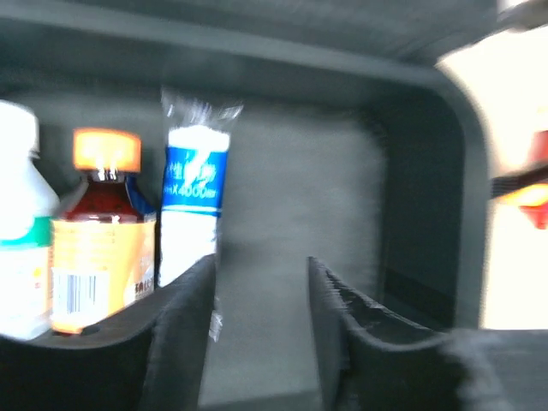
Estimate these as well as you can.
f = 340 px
What is the distance that the fingertips are from the green label? Approx. 3.7 inches
What is the distance that the fingertips are from the white bottle @ (x=29, y=201)? Approx. 3.9 inches
What is the distance that the fingertips are from the orange cap? Approx. 3.4 inches
